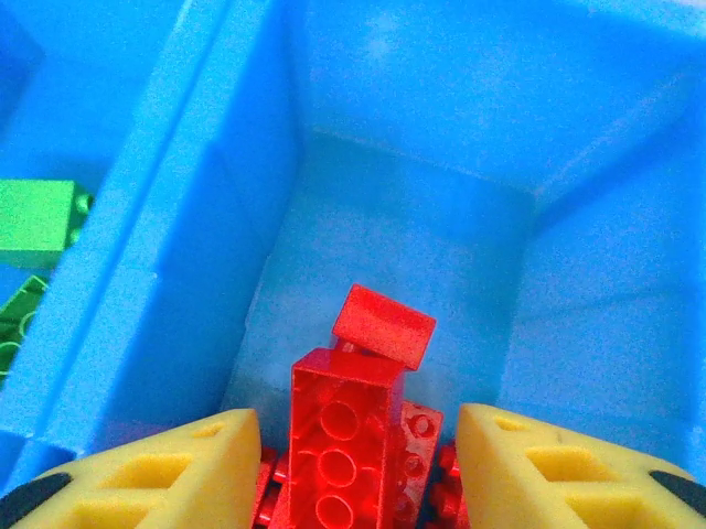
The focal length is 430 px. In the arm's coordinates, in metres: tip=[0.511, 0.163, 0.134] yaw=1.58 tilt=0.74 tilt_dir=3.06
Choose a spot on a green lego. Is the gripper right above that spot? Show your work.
Green lego: pixel (42, 212)
Where the gripper would land: (347, 417)
Gap right in the picture ≈ -0.126 m
Gap up in the picture ≈ 0.084 m
Picture right, in the arm's axes = (cos(yaw), sin(yaw)) = (cos(1.58), sin(1.58)) = (-0.009, 1.000)
Picture up, in the arm's axes = (-sin(yaw), cos(yaw)) = (-1.000, -0.009)
Move = gap right · picture right + gap up · picture up = -0.126 · (-0.009, 1.000) + 0.084 · (-1.000, -0.009) = (-0.083, -0.127) m
Target = tip + move = (0.511, 0.163) + (-0.083, -0.127) = (0.428, 0.036) m
Distance to move = √((-0.083)² + (-0.127)²) = 0.152 m
Lined up (within 0.02 m)? 0.152 ≥ 0.02, so no
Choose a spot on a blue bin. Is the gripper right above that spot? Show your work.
Blue bin: pixel (487, 162)
Where the gripper would land: (347, 417)
Gap right in the picture ≈ 0.073 m
Gap up in the picture ≈ 0.116 m
Picture right, in the arm's axes = (cos(yaw), sin(yaw)) = (cos(1.58), sin(1.58)) = (-0.009, 1.000)
Picture up, in the arm's axes = (-sin(yaw), cos(yaw)) = (-1.000, -0.009)
Move = gap right · picture right + gap up · picture up = 0.073 · (-0.009, 1.000) + 0.116 · (-1.000, -0.009) = (-0.117, 0.072) m
Target = tip + move = (0.511, 0.163) + (-0.117, 0.072) = (0.394, 0.235) m
Distance to move = √((-0.117)² + 0.072²) = 0.137 m
Lined up (within 0.02 m)? 0.137 ≥ 0.02, so no
